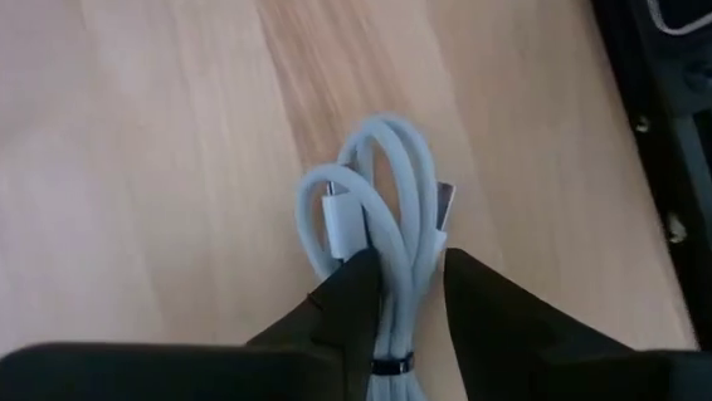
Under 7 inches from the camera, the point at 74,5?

Yes.

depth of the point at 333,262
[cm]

9.6 centimeters.

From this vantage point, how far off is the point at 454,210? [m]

0.094 meters.

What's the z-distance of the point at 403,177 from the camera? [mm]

91 millimeters.

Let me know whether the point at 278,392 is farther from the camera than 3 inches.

No.

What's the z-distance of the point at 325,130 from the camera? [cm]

9.3 centimeters.

